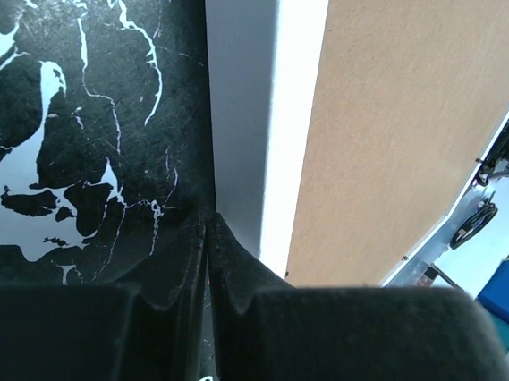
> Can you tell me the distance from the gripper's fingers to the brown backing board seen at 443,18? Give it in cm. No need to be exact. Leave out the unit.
13
